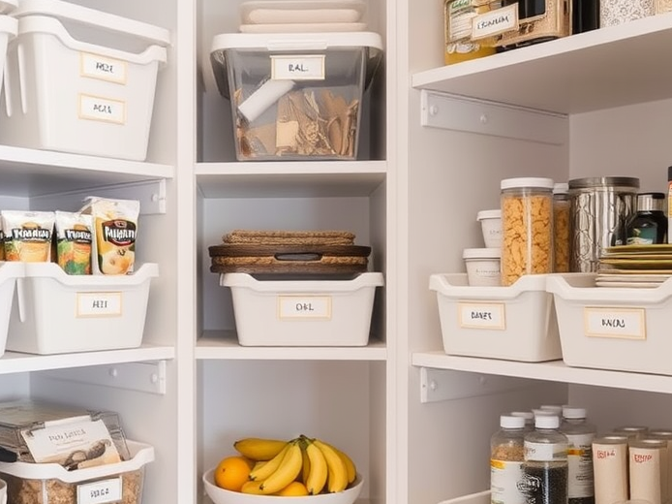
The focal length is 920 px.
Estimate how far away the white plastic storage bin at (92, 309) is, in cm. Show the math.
Endpoints: (11, 313), (147, 313)
Real size ≈ 26.1 cm
Size in pixels = 147 − 11 = 136 px
Depth = focal length × real size ÷ size in pixels = 920 × 26.1 ÷ 136 = 176.6 cm
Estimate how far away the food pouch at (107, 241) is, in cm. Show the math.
Endpoints: (110, 198), (110, 276)
Real size ≈ 15.5 cm
Size in pixels = 276 − 198 = 78 px
Depth = focal length × real size ÷ size in pixels = 920 × 15.5 ÷ 78 = 182.8 cm
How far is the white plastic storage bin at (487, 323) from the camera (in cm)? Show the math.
Endpoints: (438, 317), (556, 319)
Real size ≈ 20.4 cm
Size in pixels = √((556 − 438)² + (319 − 317)²) = 118 px
Depth = focal length × real size ÷ size in pixels = 920 × 20.4 ÷ 118 = 159.1 cm
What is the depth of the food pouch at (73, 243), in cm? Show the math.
Endpoints: (73, 212), (73, 276)
Real size ≈ 12.1 cm
Size in pixels = 276 − 212 = 64 px
Depth = focal length × real size ÷ size in pixels = 920 × 12.1 ÷ 64 = 173.9 cm
